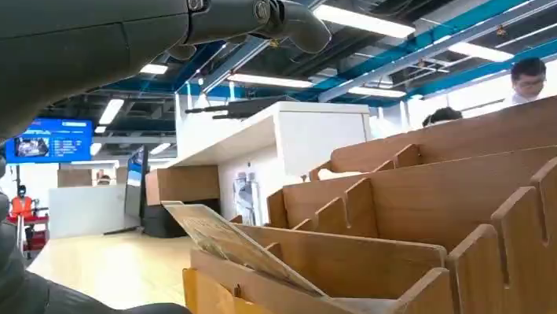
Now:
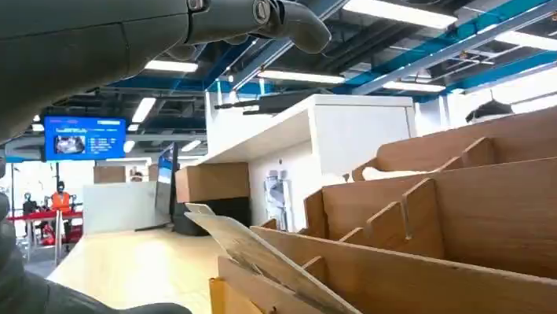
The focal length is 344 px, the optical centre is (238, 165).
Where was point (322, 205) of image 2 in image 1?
[283, 202]
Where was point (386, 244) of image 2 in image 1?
[330, 232]
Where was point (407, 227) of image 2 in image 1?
[347, 217]
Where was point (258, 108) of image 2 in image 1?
[227, 112]
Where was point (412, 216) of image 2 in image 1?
[351, 208]
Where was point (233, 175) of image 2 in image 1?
[203, 177]
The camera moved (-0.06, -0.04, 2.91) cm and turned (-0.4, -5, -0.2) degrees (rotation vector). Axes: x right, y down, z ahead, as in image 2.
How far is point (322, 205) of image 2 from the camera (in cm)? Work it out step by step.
In image 1: (283, 202)
Lens distortion: small
With the camera's turn undone = (283, 202) rotated by (0.4, 5, 0.2) degrees = (314, 200)
Parallax in x = 314 - 322 = -8 px, too small to triangulate
Depth ≈ 25.8 cm
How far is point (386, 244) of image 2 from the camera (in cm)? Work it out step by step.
In image 1: (330, 232)
Lens distortion: small
With the camera's turn undone = (330, 232) rotated by (0.4, 5, 0.2) degrees = (363, 232)
Parallax in x = 363 - 386 = -23 px
Pixels from centre = 363 - 238 = 125 px
Depth = (focal length * move right - pixels from centre * move ahead) / parallax = (344 * (-0.06) - 125 * 2.91) / (-23) = (-20.64 - 363.75) / (-23) = -384.39 / (-23) = 16.7 cm
